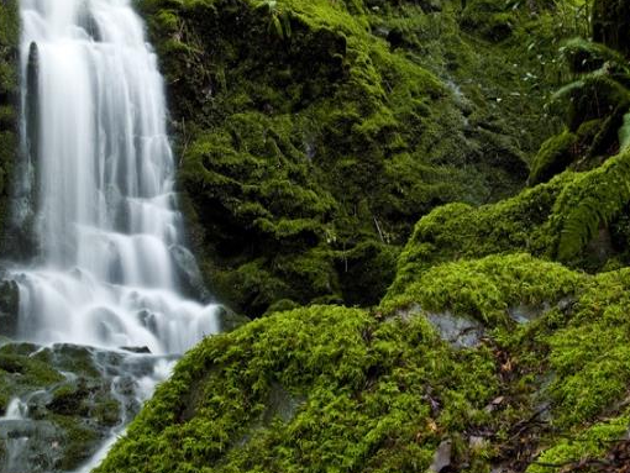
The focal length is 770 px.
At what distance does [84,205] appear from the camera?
921 centimetres

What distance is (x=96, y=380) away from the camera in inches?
264

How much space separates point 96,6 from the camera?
34.4 feet

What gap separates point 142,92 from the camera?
999cm

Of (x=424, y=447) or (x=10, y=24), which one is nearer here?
(x=424, y=447)

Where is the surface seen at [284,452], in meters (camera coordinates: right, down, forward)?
(-0.09, 0.67, 2.39)

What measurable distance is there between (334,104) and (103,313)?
4588mm

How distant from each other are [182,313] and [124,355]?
1278mm

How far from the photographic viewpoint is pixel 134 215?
30.7 feet

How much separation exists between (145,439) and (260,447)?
19.1 inches

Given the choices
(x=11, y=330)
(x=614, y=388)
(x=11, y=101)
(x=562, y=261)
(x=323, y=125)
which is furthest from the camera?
(x=323, y=125)

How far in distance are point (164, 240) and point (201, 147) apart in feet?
4.70

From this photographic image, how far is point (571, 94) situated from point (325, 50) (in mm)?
5623

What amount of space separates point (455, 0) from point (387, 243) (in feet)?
21.3

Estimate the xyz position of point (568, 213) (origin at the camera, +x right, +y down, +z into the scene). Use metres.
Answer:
(1.15, -0.11, 3.49)

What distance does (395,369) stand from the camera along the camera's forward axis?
2525mm

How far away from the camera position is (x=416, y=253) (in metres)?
4.43

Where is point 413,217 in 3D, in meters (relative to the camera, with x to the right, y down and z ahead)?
(1.33, -0.25, 10.45)

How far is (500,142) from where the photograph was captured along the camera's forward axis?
11.8 metres

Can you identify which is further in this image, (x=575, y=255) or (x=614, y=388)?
(x=575, y=255)

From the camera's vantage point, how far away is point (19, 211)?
8842mm

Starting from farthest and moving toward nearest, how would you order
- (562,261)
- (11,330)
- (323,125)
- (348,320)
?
(323,125) → (11,330) → (562,261) → (348,320)

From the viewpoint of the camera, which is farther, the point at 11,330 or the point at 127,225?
the point at 127,225
